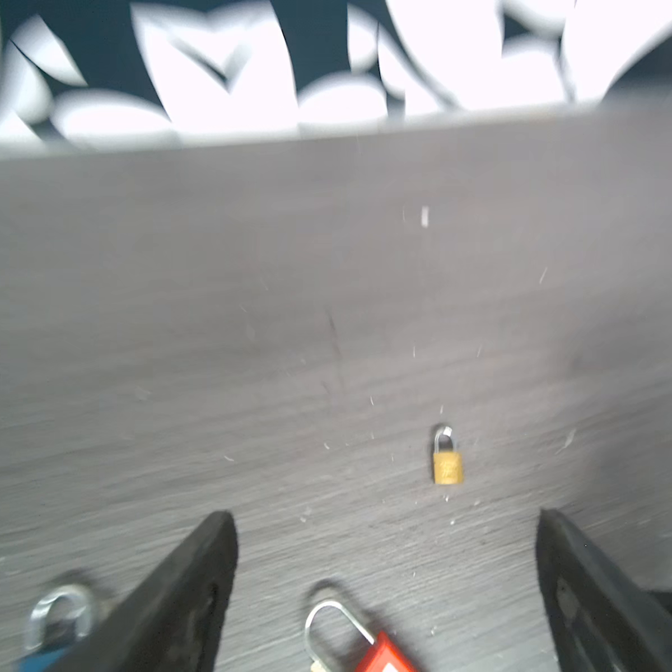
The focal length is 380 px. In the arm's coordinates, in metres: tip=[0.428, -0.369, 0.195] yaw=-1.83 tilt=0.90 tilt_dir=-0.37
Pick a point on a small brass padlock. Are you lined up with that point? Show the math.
Small brass padlock: at (447, 465)
Going straight down, the gripper lands at: (344, 516)
Gap right in the image ≈ 0.072 m
Gap up in the image ≈ 0.029 m
Image right, in the arm's axes = (cos(yaw), sin(yaw)) = (cos(-1.83), sin(-1.83)) = (-0.256, -0.967)
Image up, in the arm's axes = (-sin(yaw), cos(yaw)) = (0.967, -0.256)
Move = gap right × image right + gap up × image up = 0.072 × (-0.256, -0.967) + 0.029 × (0.967, -0.256) = (0.010, -0.077) m
Target = tip + move = (0.428, -0.369) + (0.010, -0.077) = (0.438, -0.446) m
Distance to move = √(0.010² + (-0.077)²) = 0.078 m
Lined up (within 0.02 m)? 0.078 ≥ 0.02, so no
